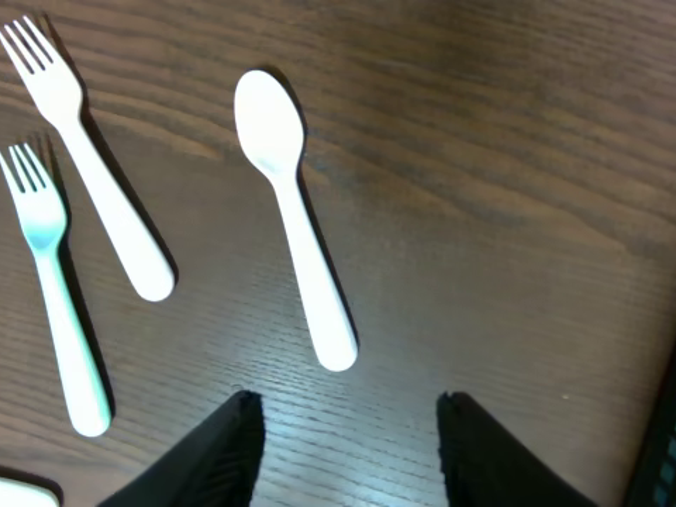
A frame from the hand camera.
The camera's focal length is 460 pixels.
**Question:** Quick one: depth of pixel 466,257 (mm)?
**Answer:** approximately 243 mm

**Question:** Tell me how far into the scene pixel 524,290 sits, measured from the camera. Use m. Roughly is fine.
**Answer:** approximately 0.24 m

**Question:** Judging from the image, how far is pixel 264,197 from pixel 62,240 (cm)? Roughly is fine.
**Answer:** approximately 11 cm

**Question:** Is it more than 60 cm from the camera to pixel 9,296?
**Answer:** no

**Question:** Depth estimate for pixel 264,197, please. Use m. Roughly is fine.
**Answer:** approximately 0.25 m

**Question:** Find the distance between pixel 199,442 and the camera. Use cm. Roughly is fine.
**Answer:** approximately 7 cm

